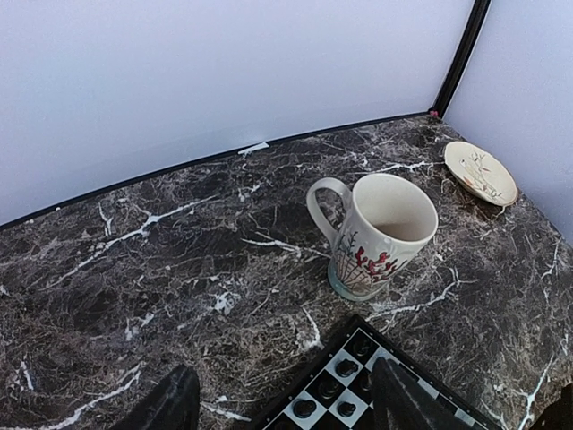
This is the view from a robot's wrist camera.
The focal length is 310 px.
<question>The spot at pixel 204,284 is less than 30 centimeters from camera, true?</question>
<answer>no</answer>
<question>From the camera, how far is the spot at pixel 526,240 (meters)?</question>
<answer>Close to 0.474 meters.</answer>
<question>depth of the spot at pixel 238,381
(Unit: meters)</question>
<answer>I'd say 0.290 meters.</answer>
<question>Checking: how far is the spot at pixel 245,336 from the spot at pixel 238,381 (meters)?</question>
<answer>0.052 meters or so.</answer>
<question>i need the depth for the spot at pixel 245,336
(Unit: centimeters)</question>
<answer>Somewhere near 32.4 centimeters.</answer>
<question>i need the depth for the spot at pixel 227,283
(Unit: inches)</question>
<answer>I'd say 14.4 inches.</answer>
